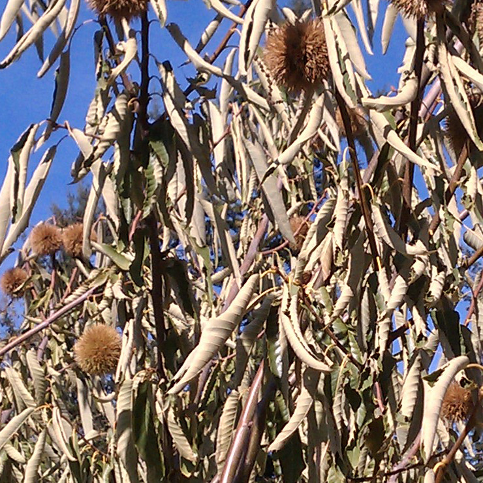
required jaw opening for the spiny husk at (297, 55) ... 6.7 cm.
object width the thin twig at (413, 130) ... 0.7 cm.
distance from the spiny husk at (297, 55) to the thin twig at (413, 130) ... 13.2 cm.
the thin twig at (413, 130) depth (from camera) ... 117.0 cm.
